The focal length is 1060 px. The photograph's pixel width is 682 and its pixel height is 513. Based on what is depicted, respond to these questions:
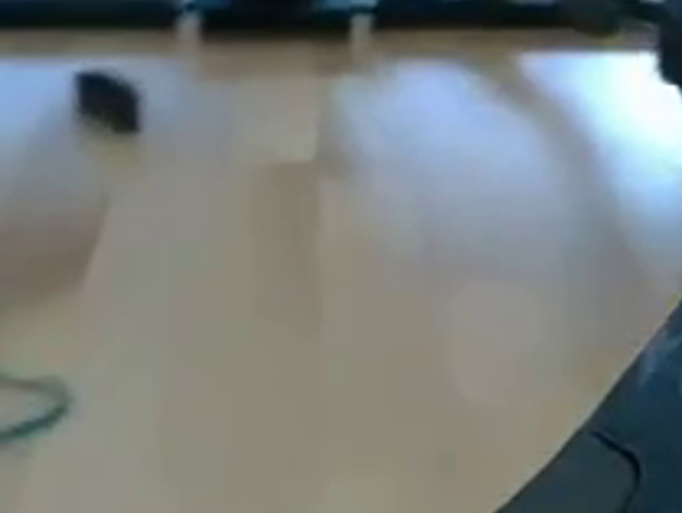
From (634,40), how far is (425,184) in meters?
0.25

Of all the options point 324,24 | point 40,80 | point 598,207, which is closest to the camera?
point 598,207

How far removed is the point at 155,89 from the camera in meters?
0.63

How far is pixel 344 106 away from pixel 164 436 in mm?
272

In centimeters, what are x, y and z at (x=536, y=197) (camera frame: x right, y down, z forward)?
(9.7, -2.9, 51.7)

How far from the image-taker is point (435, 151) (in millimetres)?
560

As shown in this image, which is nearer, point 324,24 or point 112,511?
point 112,511

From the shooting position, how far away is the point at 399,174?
0.54 metres

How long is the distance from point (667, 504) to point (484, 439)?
319mm

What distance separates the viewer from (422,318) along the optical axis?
0.44 m

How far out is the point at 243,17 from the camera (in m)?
0.69

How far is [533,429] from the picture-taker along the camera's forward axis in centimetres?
37.8

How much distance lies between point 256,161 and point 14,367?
0.575ft

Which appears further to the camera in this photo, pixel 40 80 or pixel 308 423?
pixel 40 80

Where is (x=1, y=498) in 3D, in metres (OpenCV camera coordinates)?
(-0.101, 0.073, 0.367)

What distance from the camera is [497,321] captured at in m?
0.43

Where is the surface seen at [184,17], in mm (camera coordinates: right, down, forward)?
(-97, -154, 709)

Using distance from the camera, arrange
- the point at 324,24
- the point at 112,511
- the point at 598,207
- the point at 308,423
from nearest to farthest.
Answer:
the point at 112,511
the point at 308,423
the point at 598,207
the point at 324,24

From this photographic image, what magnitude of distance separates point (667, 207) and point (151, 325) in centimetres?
24.6

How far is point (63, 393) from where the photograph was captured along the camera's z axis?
0.41 m

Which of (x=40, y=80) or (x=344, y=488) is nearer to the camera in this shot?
(x=344, y=488)

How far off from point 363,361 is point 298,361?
2.4 centimetres

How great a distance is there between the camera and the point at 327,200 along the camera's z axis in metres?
0.52
